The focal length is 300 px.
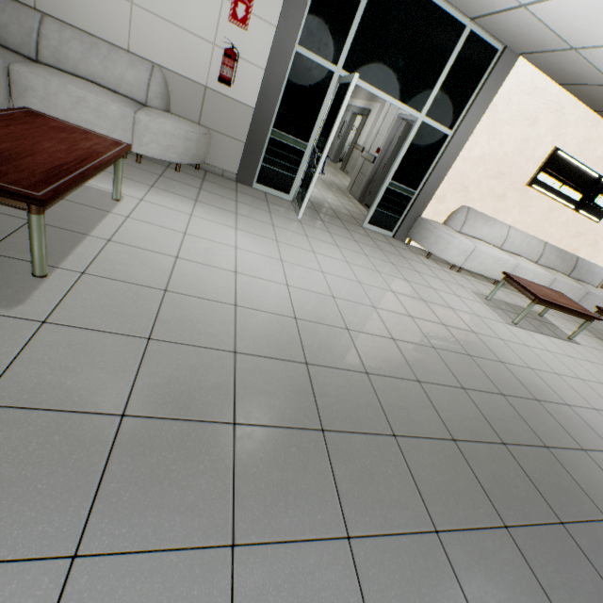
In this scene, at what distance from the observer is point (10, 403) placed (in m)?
1.21

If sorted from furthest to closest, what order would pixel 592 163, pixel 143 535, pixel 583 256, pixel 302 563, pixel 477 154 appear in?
pixel 583 256 → pixel 592 163 → pixel 477 154 → pixel 302 563 → pixel 143 535

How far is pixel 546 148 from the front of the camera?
566 cm

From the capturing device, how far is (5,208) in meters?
2.18

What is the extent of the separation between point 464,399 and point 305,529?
181cm

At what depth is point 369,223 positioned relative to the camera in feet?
19.8

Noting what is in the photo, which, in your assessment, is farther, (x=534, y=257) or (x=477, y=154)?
(x=534, y=257)

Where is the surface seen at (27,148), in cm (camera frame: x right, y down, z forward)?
(-172, -96, 189)

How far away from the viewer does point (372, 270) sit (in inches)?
163

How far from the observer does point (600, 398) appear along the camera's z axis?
11.9 feet

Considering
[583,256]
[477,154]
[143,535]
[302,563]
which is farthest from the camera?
[583,256]

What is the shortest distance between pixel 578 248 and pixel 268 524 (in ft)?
30.7

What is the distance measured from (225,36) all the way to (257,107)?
2.90 ft

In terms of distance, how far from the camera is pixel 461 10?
422 centimetres

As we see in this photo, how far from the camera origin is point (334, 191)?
7.95m

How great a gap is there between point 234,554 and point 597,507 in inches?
98.7

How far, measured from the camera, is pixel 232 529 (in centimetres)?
116

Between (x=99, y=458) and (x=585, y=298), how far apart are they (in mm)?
9403

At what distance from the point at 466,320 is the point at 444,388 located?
1.87 meters

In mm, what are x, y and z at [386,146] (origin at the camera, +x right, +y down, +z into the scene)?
(2105, -3825, 7441)

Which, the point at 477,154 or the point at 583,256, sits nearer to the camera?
the point at 477,154

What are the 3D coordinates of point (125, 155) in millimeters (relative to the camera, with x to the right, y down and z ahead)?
(-2271, -1881, 3896)

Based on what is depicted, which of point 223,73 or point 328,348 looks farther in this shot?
point 223,73
